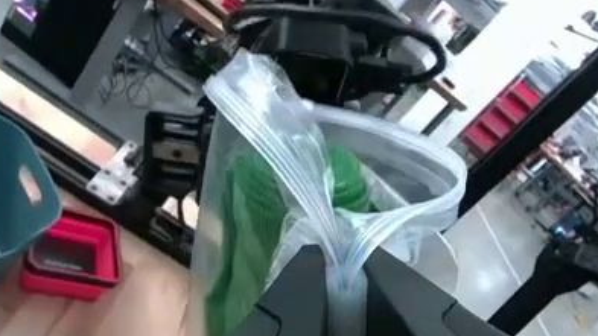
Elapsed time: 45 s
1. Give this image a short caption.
Gripper pinching a clear plastic bag
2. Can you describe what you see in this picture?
A gripper is holding the edge of a clear plastic bag with something green behind the plastic, above a wooden surface in a cluttered workshop-like room.
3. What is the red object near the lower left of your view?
A square red container
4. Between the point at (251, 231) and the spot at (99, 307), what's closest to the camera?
The point at (251, 231)
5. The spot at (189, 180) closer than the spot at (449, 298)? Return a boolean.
False
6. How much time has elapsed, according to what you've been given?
The elapsed time is 45 seconds.
